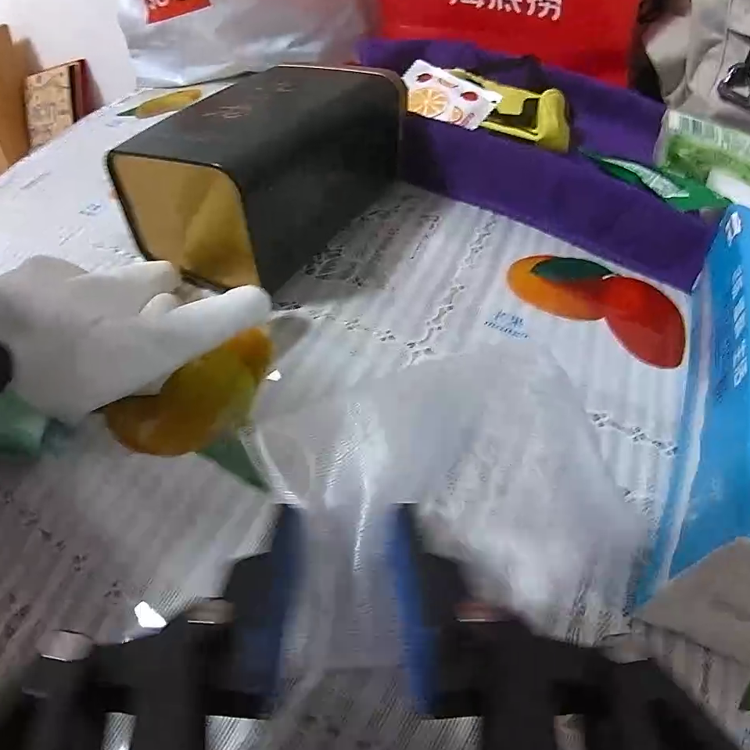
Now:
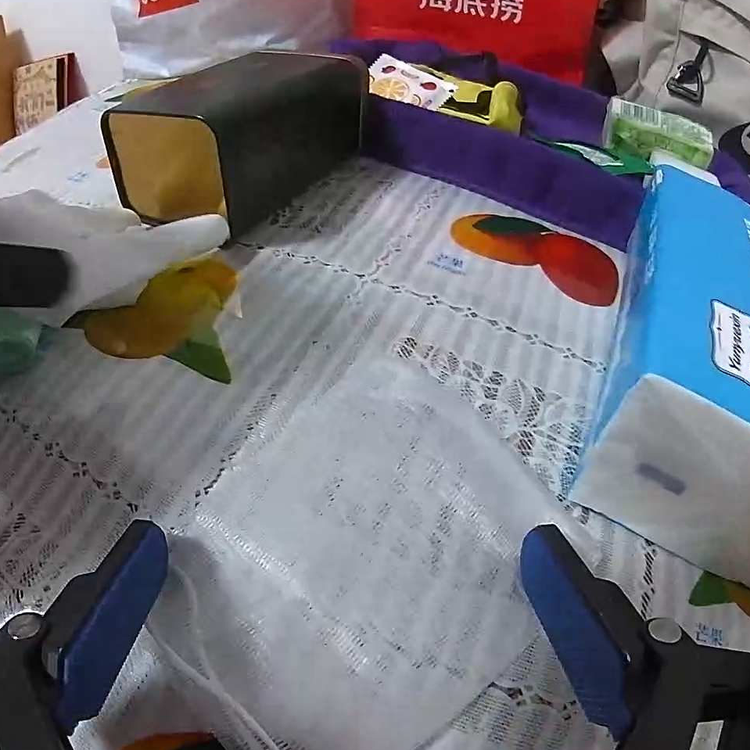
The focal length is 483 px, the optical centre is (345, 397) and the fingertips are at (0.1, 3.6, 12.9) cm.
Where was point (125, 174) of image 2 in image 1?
[140, 222]
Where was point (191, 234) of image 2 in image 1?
[215, 319]
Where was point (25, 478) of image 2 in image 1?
[53, 594]
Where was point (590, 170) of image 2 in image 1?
[655, 207]
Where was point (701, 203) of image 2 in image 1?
out of view
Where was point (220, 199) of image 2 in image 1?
[248, 257]
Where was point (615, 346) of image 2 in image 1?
[692, 437]
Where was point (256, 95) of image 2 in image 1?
[281, 133]
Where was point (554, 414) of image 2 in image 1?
[623, 515]
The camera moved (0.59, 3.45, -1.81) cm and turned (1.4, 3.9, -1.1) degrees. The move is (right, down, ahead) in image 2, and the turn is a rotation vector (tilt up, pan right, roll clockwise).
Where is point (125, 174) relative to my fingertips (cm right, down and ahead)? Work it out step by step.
In image 1: (140, 222)
Lens distortion: too large to triangulate
Estimated depth ≈ 20.1 cm
Right of the camera ≈ -10.8 cm
Down from the camera ≈ -10.9 cm
Offset = (right, down, depth) - fingertips = (-10.8, -10.9, 20.1) - (0.1, 3.6, 12.9) = (-10.9, -14.5, 7.2) cm
Between the fingers? no
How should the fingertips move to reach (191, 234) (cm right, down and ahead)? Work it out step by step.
In image 1: (215, 319)
Lens distortion: too large to triangulate
Estimated depth ≈ 17.2 cm
Right of the camera ≈ -6.0 cm
Down from the camera ≈ -6.3 cm
Offset = (right, down, depth) - fingertips = (-6.0, -6.3, 17.2) - (0.1, 3.6, 12.9) = (-6.1, -9.9, 4.3) cm
Between the fingers? no
